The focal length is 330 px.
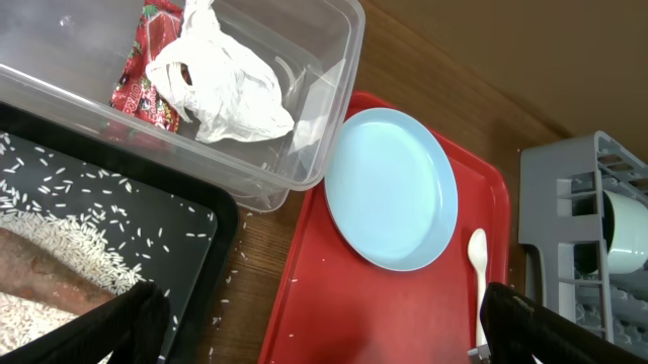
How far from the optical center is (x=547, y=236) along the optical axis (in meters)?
0.438

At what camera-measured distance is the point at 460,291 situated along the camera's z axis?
0.399 metres

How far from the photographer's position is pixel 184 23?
11.23 inches

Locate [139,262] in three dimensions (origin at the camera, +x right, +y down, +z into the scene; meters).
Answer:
(-0.144, 0.061, 0.254)

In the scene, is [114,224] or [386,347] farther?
[386,347]

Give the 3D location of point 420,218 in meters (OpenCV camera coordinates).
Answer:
(0.115, 0.042, 0.392)

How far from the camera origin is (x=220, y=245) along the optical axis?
27.6 cm

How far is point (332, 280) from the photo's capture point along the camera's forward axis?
0.326m

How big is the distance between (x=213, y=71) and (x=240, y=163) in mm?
119

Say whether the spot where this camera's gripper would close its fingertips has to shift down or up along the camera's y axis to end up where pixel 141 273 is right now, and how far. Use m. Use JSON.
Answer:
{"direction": "down", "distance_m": 0.036}

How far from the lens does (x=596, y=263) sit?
0.394 metres

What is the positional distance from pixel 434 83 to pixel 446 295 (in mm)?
286

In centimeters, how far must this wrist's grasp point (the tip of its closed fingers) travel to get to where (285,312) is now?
22.2

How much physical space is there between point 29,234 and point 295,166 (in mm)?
195

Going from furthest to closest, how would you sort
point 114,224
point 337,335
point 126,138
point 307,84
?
1. point 307,84
2. point 337,335
3. point 114,224
4. point 126,138

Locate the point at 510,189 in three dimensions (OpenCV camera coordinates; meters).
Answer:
(0.280, 0.009, 0.491)

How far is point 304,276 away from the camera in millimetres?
314

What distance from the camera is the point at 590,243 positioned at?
39.9 centimetres

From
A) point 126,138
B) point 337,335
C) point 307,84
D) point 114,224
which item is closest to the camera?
point 126,138

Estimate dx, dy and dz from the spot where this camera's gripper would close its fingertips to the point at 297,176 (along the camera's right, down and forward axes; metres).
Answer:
(-0.019, -0.039, 0.153)

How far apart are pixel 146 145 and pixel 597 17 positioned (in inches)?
20.61

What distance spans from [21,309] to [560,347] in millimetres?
294

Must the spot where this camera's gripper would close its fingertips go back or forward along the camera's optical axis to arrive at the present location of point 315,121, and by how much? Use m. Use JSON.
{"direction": "forward", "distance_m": 0.183}

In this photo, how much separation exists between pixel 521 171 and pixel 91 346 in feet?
1.874

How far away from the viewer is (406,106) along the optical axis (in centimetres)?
42.8

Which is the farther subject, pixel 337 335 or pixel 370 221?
pixel 370 221

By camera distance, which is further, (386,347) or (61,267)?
(386,347)
